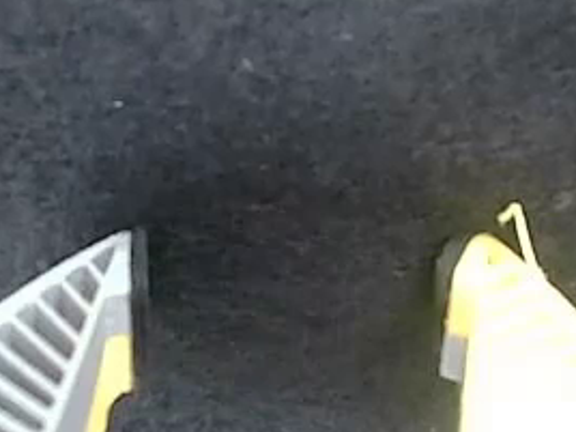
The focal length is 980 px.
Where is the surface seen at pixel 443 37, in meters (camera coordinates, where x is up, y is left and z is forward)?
(0.018, -0.016, 0.100)

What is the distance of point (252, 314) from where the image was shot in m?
0.122

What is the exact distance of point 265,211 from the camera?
0.369 feet

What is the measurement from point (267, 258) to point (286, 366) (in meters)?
0.018

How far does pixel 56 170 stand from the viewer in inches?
4.21

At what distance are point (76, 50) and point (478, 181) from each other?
1.84 inches

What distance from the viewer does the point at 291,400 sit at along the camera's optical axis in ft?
0.432

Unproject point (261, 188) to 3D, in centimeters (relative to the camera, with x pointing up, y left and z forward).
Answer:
(0.3, 0.3, 11.0)

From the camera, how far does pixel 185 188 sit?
11.0cm

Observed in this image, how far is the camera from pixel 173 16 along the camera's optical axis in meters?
0.097

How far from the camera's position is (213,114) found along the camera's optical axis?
0.342 feet

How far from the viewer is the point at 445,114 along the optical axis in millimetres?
106

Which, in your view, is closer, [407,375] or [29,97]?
[29,97]

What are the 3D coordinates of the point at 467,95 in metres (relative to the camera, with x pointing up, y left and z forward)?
(0.013, -0.019, 0.104)

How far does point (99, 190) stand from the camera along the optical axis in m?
0.109

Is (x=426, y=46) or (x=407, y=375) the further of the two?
(x=407, y=375)

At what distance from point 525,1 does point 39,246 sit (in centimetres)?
6.0

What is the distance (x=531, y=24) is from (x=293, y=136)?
1.06 inches
